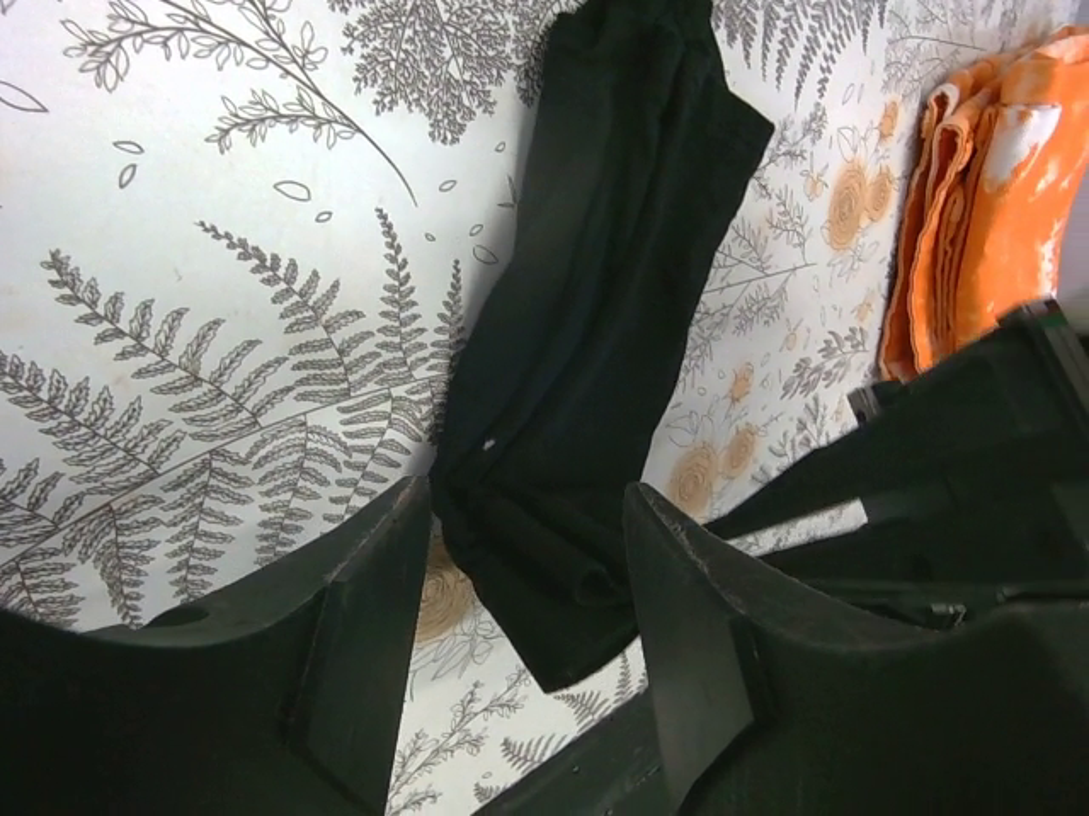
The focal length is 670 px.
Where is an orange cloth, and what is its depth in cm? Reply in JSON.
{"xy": [1004, 131], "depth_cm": 36.1}
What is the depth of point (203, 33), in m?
0.133
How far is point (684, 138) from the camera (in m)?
0.214
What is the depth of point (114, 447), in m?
0.142
